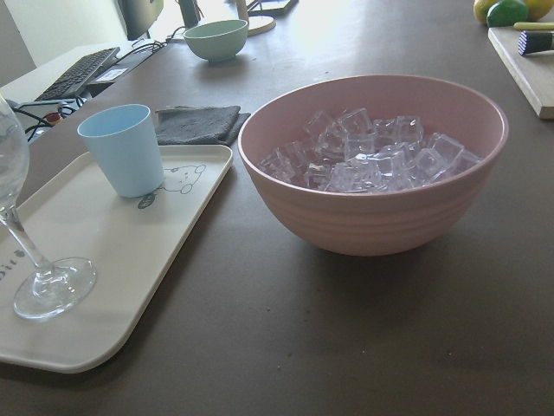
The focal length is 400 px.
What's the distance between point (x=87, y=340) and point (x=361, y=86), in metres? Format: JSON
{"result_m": 0.301}
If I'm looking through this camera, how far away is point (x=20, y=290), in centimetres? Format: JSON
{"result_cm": 32.6}
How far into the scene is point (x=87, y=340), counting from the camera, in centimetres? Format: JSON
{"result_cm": 28.6}
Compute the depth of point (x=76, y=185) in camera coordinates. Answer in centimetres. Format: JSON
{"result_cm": 44.4}
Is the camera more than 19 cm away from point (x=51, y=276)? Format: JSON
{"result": true}
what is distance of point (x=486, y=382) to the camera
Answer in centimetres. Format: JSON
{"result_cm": 22.8}
